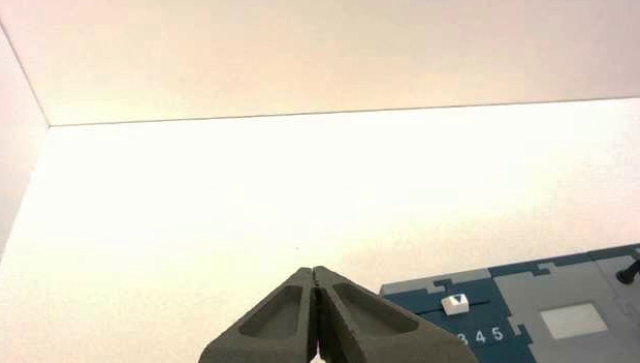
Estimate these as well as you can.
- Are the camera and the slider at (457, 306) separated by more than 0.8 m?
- no
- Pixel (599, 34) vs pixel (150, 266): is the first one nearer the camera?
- no
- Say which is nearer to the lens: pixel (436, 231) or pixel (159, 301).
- pixel (159, 301)
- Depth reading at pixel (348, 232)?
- 0.450 m
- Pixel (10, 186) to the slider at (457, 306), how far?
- 0.449 m
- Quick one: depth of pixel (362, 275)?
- 0.416 m
